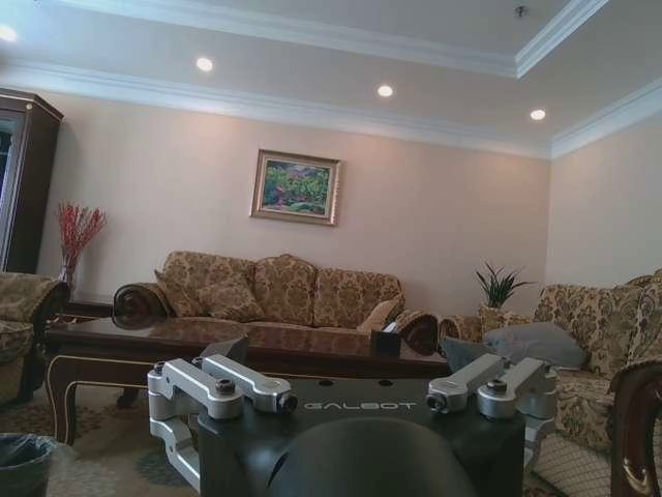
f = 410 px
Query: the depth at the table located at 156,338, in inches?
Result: ~62.6 in
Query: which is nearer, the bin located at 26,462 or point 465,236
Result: the bin located at 26,462
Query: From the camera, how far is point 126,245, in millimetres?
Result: ~3580 mm
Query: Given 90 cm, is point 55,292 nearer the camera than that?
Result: no
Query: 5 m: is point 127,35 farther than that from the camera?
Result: no
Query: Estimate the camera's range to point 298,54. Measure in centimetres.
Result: ~304.1 cm
